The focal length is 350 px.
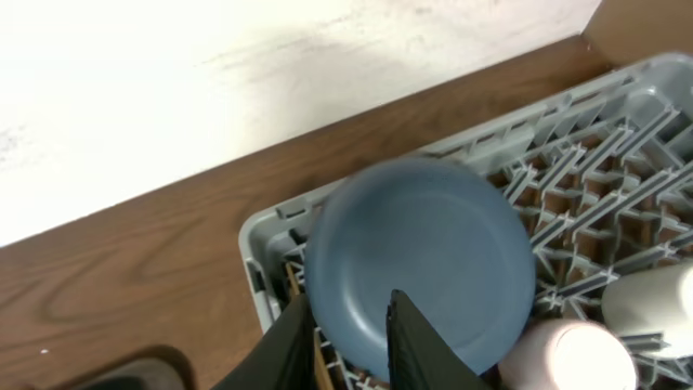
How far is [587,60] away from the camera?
49.9 centimetres

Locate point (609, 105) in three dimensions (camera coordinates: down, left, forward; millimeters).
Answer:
(-101, -305, 399)

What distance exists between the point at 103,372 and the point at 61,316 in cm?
8.9

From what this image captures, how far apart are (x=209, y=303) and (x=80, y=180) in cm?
20.8

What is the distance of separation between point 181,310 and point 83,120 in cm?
22.0

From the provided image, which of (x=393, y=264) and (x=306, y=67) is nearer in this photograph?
(x=393, y=264)

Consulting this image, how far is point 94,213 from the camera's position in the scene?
1.490 ft

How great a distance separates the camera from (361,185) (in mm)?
290

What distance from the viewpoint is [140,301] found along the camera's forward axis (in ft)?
1.300

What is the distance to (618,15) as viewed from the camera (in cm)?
45.8

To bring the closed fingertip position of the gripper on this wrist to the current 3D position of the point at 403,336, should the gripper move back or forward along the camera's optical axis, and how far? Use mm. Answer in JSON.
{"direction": "back", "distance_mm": 21}

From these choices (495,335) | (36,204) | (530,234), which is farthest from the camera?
(36,204)

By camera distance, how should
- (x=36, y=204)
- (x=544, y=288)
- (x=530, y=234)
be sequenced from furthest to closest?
(x=36, y=204), (x=530, y=234), (x=544, y=288)

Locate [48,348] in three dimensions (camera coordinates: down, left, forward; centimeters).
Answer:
(17.0, 32.3, 38.1)

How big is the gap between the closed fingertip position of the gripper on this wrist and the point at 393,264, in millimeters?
180

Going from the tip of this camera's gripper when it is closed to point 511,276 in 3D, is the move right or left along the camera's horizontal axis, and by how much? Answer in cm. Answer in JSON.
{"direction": "right", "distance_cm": 13.0}

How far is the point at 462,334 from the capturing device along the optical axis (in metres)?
0.261

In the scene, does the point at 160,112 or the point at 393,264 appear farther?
the point at 160,112

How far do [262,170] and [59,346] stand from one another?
296 mm

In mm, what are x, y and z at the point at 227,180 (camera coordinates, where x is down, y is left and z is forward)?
(-17, 151, 460)

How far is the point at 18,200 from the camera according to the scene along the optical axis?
0.395 metres

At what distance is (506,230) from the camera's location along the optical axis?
278 millimetres

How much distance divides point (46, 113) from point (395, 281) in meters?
0.350

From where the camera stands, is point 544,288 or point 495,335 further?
point 544,288

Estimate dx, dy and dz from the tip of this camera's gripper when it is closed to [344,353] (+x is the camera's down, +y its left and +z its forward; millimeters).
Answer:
(91, -1, 179)

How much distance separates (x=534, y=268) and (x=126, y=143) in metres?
0.423

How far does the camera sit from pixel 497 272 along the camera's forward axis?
270 millimetres
